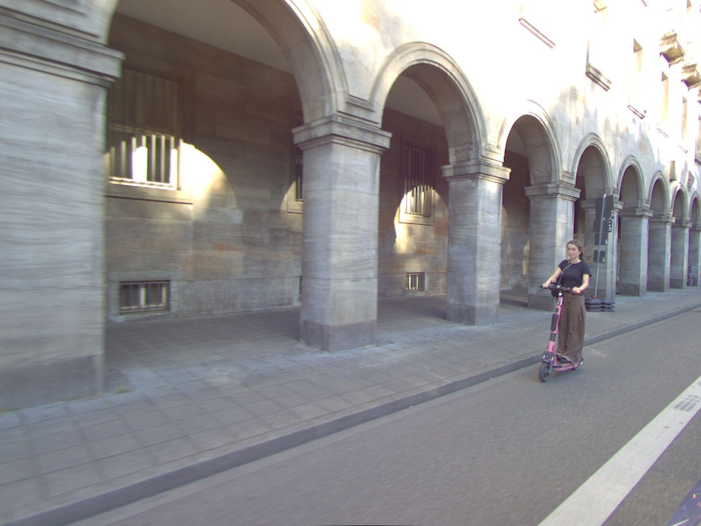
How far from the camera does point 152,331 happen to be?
680 cm

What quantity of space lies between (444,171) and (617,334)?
471cm

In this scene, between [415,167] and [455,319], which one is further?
[415,167]

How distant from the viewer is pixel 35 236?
383 cm

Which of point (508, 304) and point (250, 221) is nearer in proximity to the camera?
point (250, 221)

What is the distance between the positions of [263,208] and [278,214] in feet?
1.23

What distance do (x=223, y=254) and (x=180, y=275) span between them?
2.93 feet

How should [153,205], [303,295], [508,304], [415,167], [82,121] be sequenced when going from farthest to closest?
1. [415,167]
2. [508,304]
3. [153,205]
4. [303,295]
5. [82,121]

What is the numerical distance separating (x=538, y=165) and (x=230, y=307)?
8.20 meters

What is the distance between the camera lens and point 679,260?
20.6 metres

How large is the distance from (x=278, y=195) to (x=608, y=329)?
7227 millimetres

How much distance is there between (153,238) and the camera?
25.4 ft

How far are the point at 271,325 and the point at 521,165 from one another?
1261cm

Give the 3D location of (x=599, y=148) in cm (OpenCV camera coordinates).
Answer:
(739, -326, 1256)

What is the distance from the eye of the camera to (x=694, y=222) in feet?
67.1

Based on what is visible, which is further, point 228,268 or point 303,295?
point 228,268

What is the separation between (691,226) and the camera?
23001 millimetres

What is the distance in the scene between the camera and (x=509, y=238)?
1580 cm

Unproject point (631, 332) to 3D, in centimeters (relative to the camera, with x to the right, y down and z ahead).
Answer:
(582, 140, 879)

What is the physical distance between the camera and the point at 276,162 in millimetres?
9304

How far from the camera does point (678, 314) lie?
39.1 feet

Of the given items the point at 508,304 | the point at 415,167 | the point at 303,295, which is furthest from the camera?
the point at 415,167

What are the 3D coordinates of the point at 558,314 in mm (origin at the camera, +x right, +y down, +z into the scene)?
(2658, 635, 5460)
